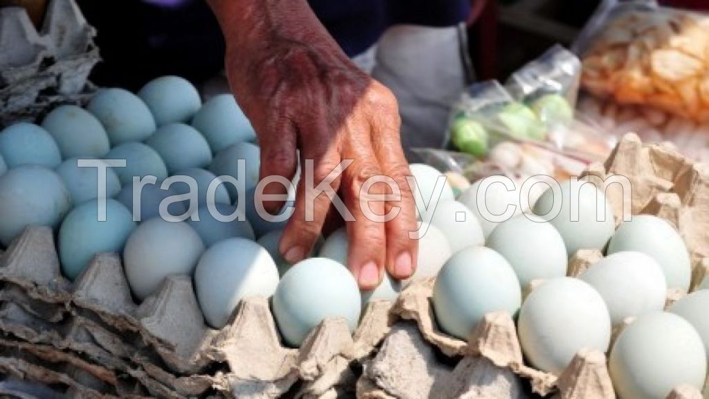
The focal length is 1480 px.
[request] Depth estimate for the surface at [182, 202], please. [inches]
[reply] Its depth is about 34.7 in.
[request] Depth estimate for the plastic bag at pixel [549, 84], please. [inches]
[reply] Its depth is about 50.6 in.
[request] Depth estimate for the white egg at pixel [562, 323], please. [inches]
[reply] Its depth is about 30.2 in.
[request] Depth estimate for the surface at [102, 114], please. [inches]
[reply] Its depth is about 37.6 in.
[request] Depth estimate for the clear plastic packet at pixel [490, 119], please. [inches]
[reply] Its depth is about 48.9 in.
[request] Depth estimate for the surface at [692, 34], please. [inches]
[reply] Its depth is about 50.9 in.
